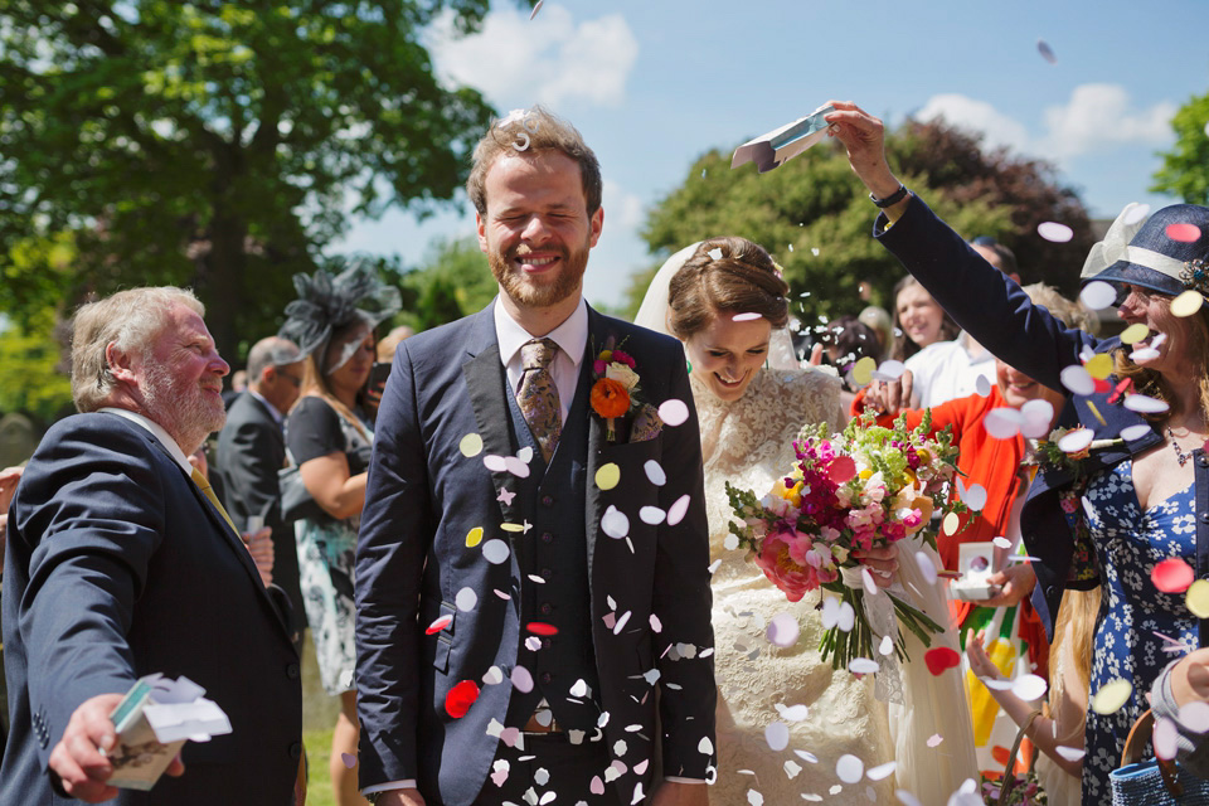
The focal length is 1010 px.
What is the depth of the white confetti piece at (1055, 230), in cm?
257.4
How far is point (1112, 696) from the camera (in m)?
2.613
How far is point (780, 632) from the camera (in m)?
2.834
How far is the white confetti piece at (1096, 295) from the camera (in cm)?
250.8
